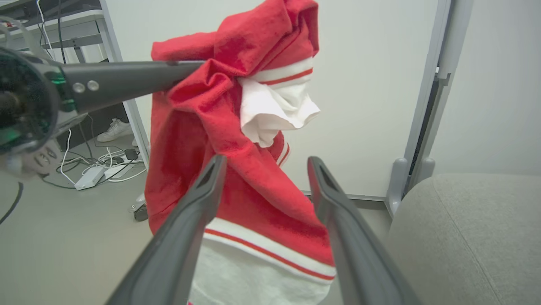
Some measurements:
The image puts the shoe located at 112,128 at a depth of 65.7 inches.
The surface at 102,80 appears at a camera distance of 3.9 inches.
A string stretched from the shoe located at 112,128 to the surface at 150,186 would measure 76.7 inches.
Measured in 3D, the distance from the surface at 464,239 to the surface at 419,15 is 20.0 inches.
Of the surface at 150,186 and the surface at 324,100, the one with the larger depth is the surface at 324,100.
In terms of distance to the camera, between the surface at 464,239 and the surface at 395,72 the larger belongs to the surface at 395,72.
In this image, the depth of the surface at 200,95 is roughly 4.7 inches.
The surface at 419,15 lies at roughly 19.0 inches from the camera.
